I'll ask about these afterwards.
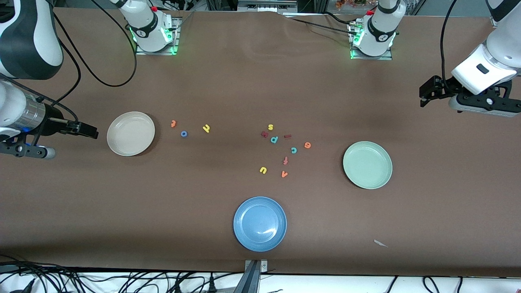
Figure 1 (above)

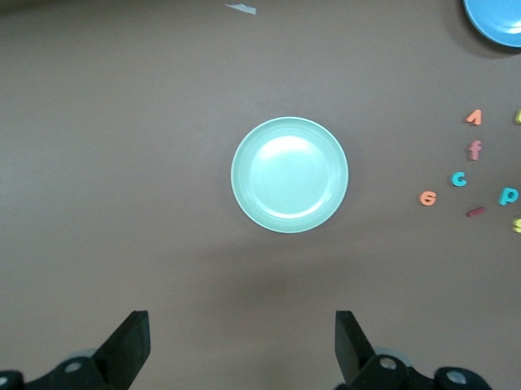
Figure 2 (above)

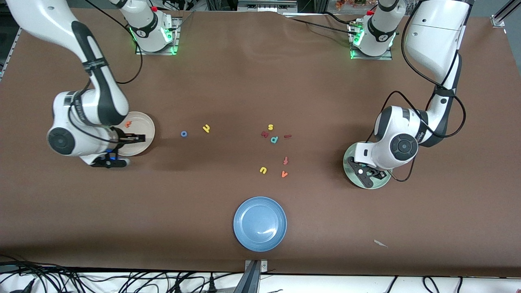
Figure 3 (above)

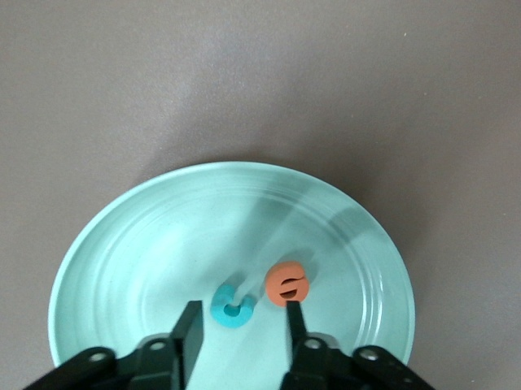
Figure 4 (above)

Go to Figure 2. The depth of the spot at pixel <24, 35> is 546 millimetres.
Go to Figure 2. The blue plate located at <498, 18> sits 516 millimetres from the camera.
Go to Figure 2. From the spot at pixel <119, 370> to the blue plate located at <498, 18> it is 696 millimetres.
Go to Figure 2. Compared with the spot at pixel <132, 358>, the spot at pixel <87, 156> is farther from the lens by 433 millimetres.
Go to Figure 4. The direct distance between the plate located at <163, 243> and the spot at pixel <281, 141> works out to 86 millimetres.
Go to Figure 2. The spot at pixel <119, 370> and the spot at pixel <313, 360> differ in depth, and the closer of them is the spot at pixel <119, 370>.
